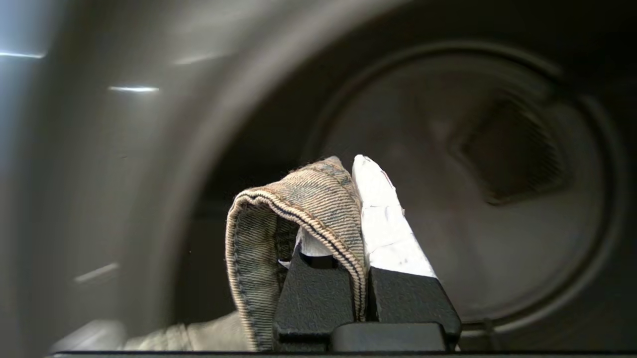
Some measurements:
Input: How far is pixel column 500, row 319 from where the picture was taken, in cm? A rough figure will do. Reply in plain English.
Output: In camera coordinates, pixel column 500, row 319 has a depth of 71 cm.
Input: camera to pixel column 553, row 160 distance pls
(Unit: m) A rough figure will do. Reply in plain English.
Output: The distance from the camera to pixel column 553, row 160 is 0.63 m.
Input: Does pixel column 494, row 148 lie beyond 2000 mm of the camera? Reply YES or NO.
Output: NO
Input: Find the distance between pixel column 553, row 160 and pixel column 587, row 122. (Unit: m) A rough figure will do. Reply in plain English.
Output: Pixel column 553, row 160 and pixel column 587, row 122 sit about 0.09 m from each other.
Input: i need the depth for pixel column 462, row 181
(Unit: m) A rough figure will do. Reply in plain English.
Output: Pixel column 462, row 181 has a depth from the camera of 0.70 m.
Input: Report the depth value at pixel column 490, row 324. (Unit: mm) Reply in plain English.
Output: Measured from the camera, pixel column 490, row 324 is 708 mm away.
